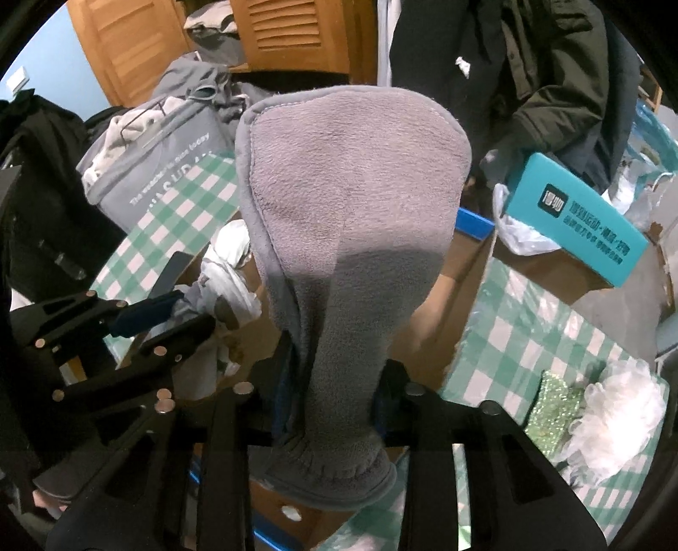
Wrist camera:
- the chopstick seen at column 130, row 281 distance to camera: No chopstick visible.
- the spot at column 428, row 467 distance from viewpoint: 4.4 cm.
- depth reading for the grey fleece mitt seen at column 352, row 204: 8.5 cm.
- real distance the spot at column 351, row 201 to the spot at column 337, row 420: 8.2 cm.
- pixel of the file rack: Can't see any file rack.
